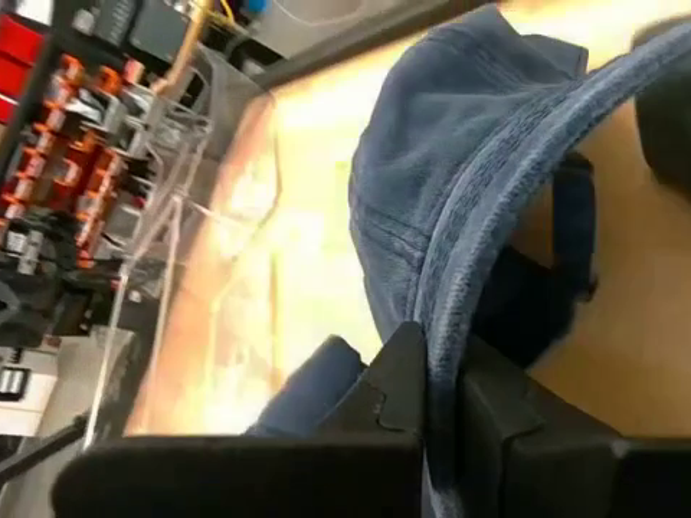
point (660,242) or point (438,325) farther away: point (660,242)
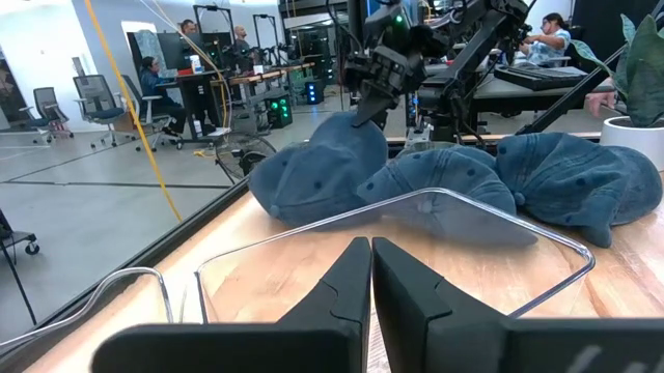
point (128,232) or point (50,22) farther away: point (50,22)
